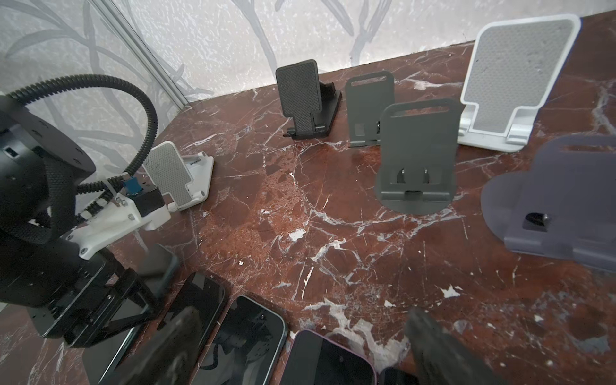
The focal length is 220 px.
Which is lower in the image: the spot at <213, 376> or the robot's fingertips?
The spot at <213, 376>
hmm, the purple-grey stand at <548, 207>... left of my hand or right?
Right
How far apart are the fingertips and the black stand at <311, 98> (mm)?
296mm
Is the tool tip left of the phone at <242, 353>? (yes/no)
No
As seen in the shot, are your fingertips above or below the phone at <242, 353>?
Above
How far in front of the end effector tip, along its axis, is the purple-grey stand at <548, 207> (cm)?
6.4cm
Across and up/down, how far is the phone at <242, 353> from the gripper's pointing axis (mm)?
Left by 52mm, down by 129mm
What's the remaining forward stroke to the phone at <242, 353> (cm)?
5.7cm
